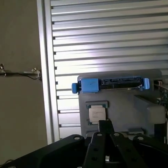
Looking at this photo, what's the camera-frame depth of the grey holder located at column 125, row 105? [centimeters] 34.6
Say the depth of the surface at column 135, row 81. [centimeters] 20.1
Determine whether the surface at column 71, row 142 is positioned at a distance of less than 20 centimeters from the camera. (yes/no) Yes.
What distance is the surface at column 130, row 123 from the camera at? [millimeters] 347
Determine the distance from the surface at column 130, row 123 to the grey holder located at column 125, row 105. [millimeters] 49
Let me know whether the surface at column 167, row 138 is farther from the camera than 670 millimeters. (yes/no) No.
